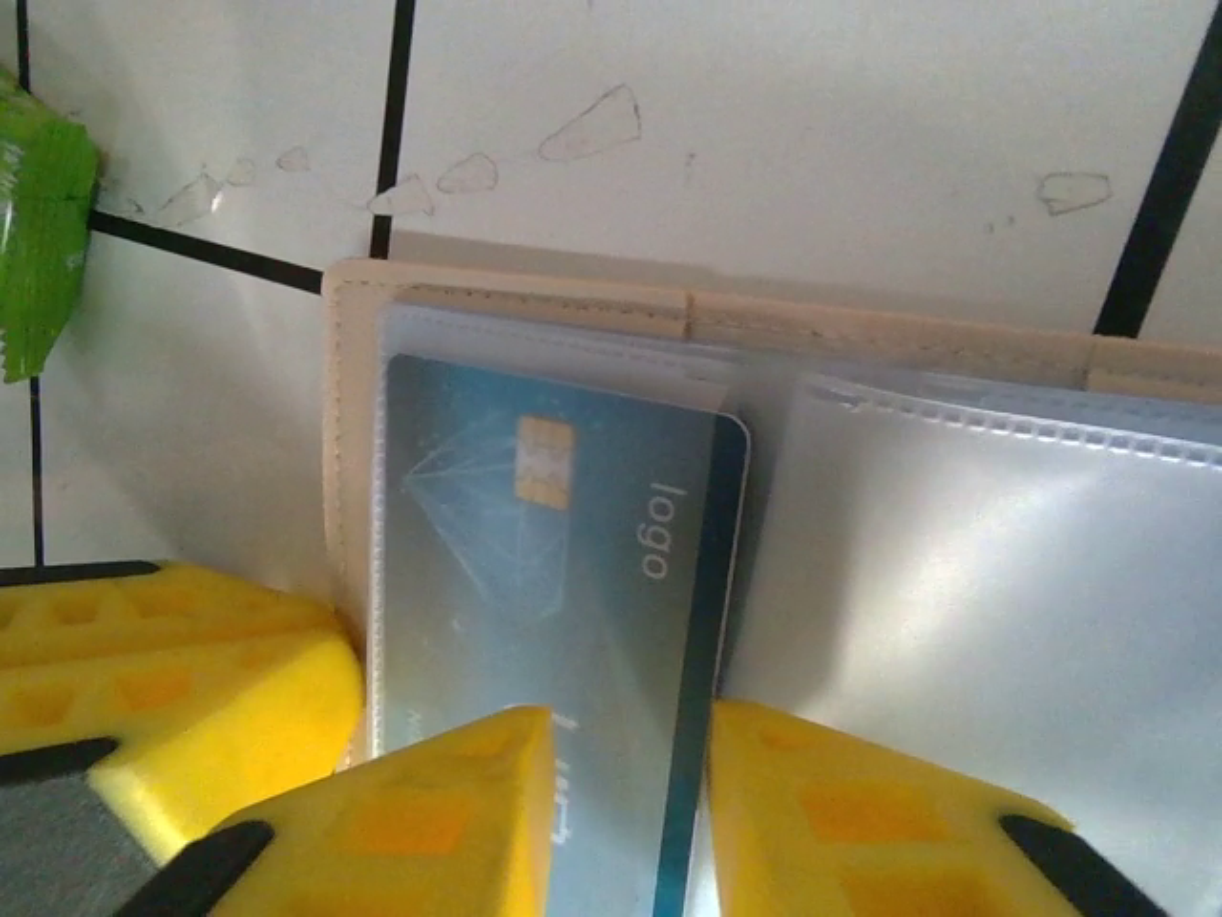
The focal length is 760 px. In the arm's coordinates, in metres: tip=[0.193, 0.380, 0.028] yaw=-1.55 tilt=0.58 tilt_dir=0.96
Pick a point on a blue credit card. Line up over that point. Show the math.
Blue credit card: pixel (554, 554)
Going straight down, the gripper lands at: (650, 722)
Offset right in the image: about -0.013 m
Offset up in the image: about 0.021 m
Image right, in the arm's axes = (cos(yaw), sin(yaw)) = (cos(-1.55), sin(-1.55)) = (0.021, -1.000)
Image up, in the arm's axes = (-sin(yaw), cos(yaw)) = (1.000, 0.021)
Move = offset right * image right + offset up * image up = -0.013 * (0.021, -1.000) + 0.021 * (1.000, 0.021) = (0.021, 0.013) m
Target = tip + move = (0.193, 0.380) + (0.021, 0.013) = (0.214, 0.393) m
Distance to move = sqrt(0.021^2 + 0.013^2) = 0.025 m
Lined up before the move (within 0.02 m)? 0.025 >= 0.02, so no
